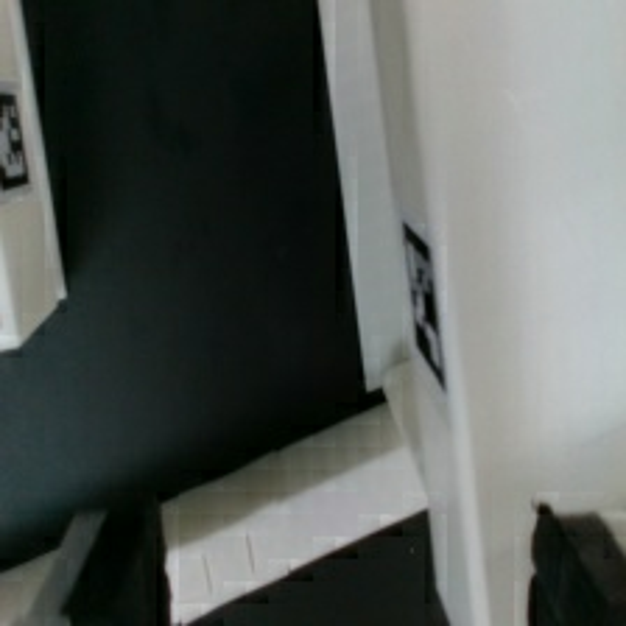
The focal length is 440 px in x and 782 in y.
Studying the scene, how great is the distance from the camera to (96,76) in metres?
0.196

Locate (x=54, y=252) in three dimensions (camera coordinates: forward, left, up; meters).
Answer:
(0.204, 0.121, 0.014)

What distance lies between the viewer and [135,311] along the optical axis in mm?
212

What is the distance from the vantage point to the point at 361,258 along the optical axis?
0.729ft

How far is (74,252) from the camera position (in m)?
0.205

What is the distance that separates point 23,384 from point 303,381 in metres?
0.133

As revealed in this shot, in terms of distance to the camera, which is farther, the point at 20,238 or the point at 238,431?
the point at 238,431

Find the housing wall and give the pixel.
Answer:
(476,252)

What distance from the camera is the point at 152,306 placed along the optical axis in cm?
21.2

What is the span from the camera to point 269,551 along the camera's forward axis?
213mm

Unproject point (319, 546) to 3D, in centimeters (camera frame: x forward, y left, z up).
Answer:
(21.5, -0.1, -6.5)

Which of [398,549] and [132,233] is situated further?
[398,549]

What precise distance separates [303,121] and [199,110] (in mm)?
48

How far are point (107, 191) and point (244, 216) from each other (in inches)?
2.44

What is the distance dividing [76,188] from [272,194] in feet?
0.289

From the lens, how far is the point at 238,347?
22.0cm

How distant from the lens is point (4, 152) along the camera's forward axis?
0.184m
